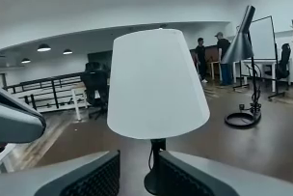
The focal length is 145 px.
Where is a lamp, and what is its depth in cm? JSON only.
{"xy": [156, 82], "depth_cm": 22.5}
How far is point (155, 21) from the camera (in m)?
3.81
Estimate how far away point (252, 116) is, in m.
0.55
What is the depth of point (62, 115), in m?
3.37
